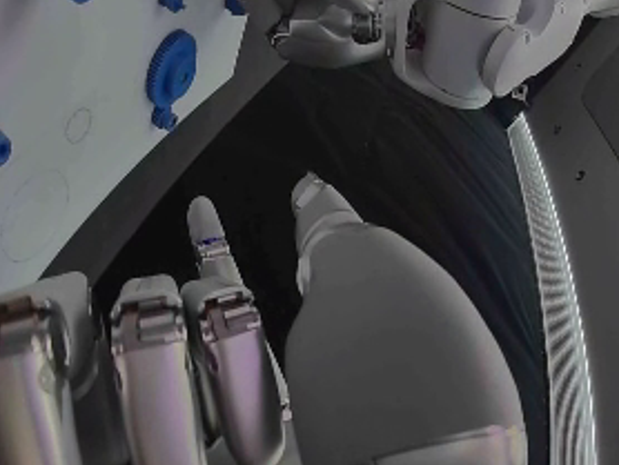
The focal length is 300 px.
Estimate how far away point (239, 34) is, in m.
0.346
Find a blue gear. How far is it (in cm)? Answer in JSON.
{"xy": [172, 70], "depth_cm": 23.2}
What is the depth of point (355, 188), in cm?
103.9
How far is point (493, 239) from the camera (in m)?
1.360
